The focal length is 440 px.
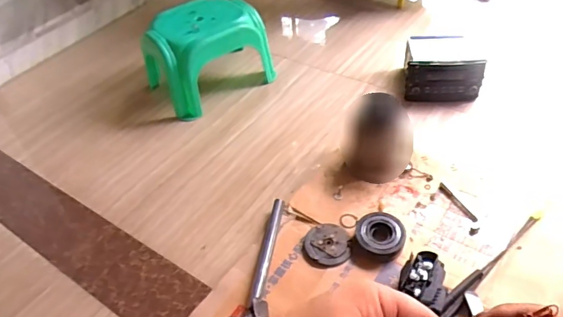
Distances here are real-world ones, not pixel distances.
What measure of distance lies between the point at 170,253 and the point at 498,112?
0.988 m

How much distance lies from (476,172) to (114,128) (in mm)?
1056

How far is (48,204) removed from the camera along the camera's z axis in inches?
47.26

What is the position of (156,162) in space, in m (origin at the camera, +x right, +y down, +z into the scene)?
(-0.353, 0.010, 1.233)

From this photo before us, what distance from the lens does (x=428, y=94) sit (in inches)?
51.41

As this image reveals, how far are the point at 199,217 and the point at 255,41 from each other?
2.062ft

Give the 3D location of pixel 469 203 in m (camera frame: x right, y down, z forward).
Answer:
(0.436, 0.104, 1.012)

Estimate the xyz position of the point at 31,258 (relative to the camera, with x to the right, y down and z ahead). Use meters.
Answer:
(-0.592, 0.236, 1.033)

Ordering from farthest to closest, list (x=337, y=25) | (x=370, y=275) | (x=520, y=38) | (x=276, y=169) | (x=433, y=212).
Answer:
1. (x=337, y=25)
2. (x=520, y=38)
3. (x=276, y=169)
4. (x=433, y=212)
5. (x=370, y=275)

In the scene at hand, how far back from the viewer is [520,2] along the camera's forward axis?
174.1cm

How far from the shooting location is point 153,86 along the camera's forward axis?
1.557 meters

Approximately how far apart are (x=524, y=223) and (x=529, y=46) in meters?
0.681

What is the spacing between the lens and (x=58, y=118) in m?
1.499

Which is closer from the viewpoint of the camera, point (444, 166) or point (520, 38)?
point (444, 166)

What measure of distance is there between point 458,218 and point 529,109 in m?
0.487

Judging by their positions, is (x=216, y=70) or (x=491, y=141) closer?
(x=491, y=141)

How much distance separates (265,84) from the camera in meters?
1.515

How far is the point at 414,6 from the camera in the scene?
1.773m

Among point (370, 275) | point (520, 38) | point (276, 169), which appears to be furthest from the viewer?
point (520, 38)

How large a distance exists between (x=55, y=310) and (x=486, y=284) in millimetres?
873

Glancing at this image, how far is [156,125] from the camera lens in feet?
4.540

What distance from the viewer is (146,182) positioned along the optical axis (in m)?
1.180
